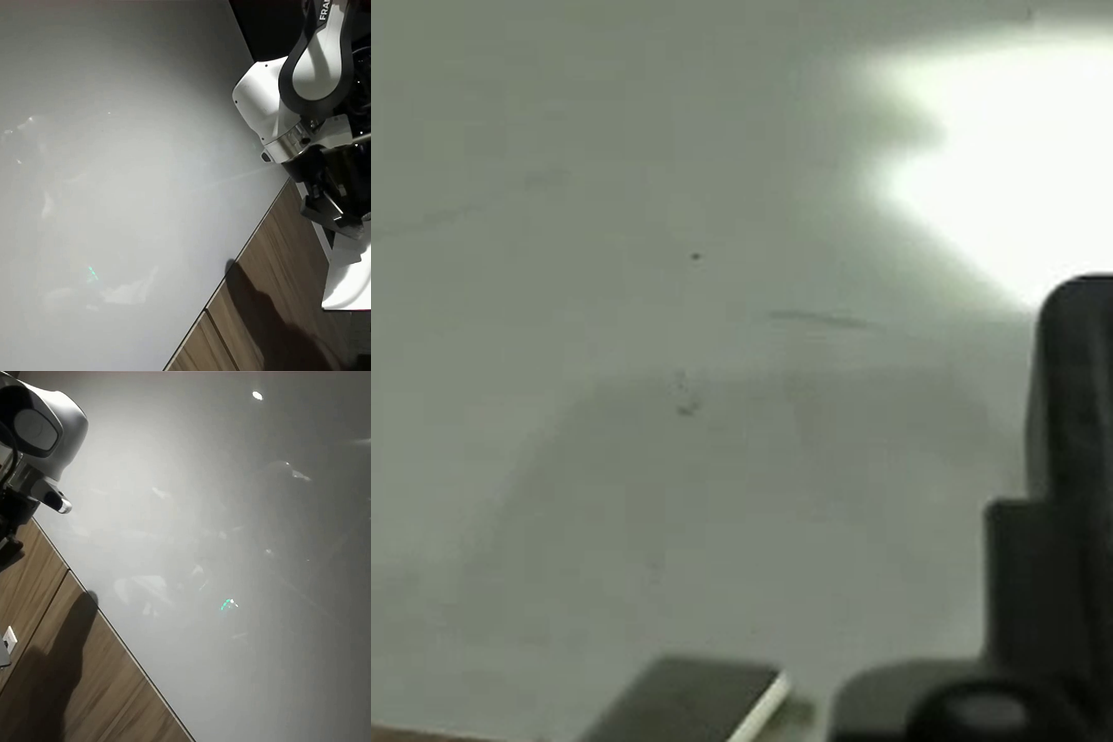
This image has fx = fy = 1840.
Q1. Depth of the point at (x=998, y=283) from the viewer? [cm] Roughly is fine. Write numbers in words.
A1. Twenty-six centimetres.

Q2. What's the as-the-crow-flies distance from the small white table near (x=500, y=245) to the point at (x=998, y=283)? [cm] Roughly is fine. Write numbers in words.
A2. Seven centimetres.

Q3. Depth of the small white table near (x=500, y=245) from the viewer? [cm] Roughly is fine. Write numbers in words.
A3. Twenty-eight centimetres.

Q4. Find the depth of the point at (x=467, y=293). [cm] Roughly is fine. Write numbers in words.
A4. Twenty-eight centimetres.

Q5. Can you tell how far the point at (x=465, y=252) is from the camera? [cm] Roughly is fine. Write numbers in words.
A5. Twenty-eight centimetres.

